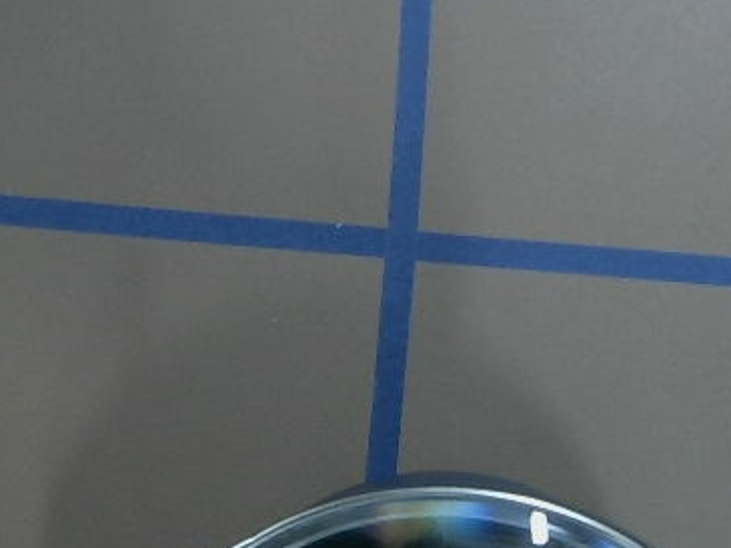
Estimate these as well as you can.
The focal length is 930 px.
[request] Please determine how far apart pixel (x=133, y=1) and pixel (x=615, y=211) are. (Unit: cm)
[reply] 18 centimetres
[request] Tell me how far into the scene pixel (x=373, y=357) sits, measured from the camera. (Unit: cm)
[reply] 31 centimetres
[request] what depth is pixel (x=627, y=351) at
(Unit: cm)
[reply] 30 centimetres
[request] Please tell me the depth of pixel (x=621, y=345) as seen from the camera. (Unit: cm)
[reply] 30 centimetres
